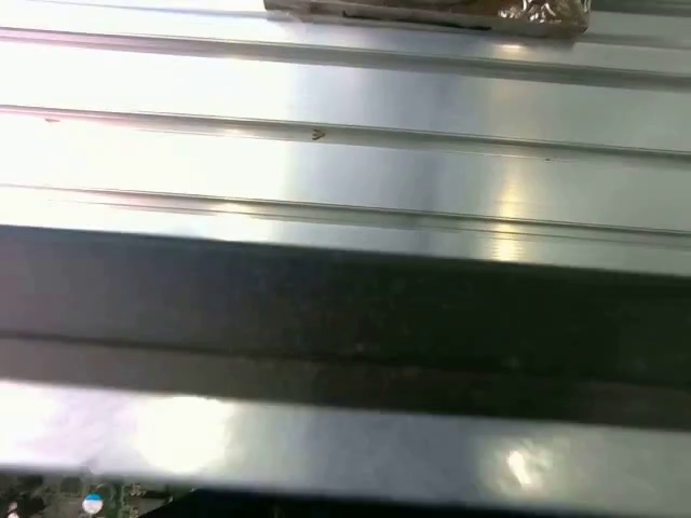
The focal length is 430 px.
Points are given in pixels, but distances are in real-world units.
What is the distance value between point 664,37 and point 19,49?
32.1 cm

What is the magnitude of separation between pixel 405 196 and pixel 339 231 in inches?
1.44

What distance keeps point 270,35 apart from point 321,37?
25 mm

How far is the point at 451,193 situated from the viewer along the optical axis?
0.689 feet

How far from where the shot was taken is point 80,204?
209mm

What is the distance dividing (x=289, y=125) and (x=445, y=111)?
0.253ft

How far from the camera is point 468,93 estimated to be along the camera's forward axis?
0.211 metres

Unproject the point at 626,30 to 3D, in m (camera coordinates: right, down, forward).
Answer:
(0.142, -0.117, 0.213)

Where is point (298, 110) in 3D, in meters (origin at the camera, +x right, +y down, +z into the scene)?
(-0.022, -0.075, 0.210)

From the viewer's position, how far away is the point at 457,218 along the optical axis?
0.209 meters

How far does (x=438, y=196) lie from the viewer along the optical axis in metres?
0.210

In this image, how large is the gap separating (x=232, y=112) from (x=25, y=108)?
103mm

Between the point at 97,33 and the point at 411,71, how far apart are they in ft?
0.515

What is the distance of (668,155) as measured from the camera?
211mm

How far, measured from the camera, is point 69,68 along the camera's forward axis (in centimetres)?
21.0

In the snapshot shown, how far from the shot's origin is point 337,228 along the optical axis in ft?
0.684

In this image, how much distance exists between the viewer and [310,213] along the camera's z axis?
0.210 m

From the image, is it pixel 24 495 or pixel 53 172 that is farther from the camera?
pixel 53 172

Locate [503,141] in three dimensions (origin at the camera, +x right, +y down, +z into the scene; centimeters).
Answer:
(7.9, -6.0, 21.1)

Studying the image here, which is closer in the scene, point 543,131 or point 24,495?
point 24,495
